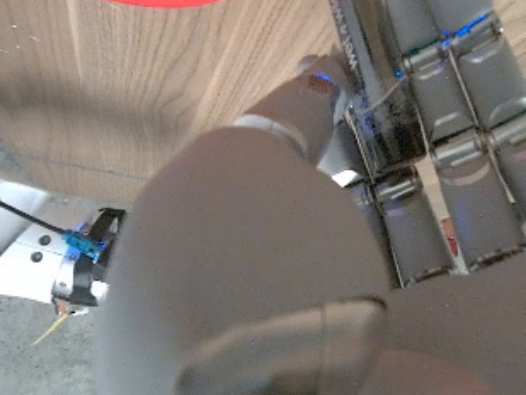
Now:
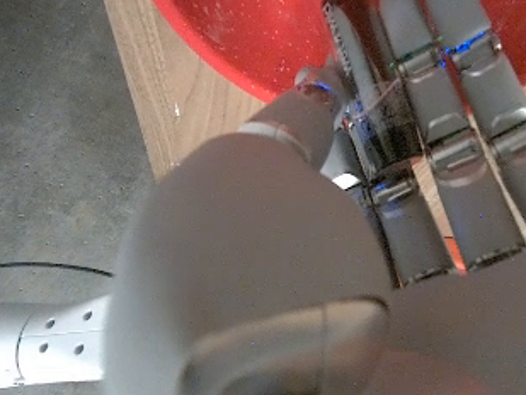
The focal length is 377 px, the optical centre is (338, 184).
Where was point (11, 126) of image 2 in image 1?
out of view
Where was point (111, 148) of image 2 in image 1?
out of view
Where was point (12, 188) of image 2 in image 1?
out of view
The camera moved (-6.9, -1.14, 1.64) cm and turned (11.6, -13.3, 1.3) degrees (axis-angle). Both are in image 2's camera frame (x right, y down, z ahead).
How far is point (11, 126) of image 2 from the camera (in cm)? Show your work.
Same point in image 1: out of view, so can't triangulate
Depth by eye ≈ 83.5 cm
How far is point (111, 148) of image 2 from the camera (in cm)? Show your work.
Same point in image 1: out of view, so can't triangulate
Depth by eye ≈ 89.2 cm
